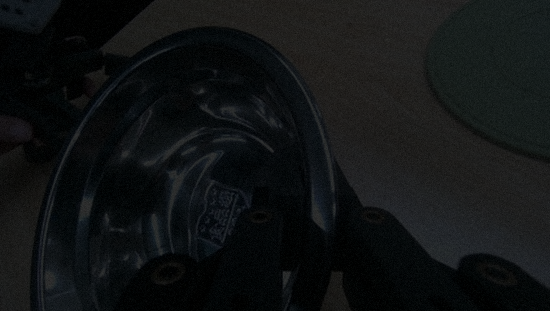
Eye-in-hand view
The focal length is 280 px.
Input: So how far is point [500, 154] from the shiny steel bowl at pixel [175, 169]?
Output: approximately 190 mm
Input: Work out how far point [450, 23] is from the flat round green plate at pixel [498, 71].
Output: approximately 59 mm
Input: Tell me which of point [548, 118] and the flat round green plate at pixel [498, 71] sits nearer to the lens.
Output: point [548, 118]
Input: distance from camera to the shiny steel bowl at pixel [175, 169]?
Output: approximately 172 mm
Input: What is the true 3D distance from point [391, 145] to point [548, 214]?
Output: approximately 83 mm
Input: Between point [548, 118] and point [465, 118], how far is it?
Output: approximately 39 mm
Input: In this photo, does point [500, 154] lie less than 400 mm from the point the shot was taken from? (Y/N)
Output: Y
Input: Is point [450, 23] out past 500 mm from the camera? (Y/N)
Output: N
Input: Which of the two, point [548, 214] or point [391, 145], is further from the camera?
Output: point [391, 145]
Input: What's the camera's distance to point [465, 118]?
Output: approximately 174 mm
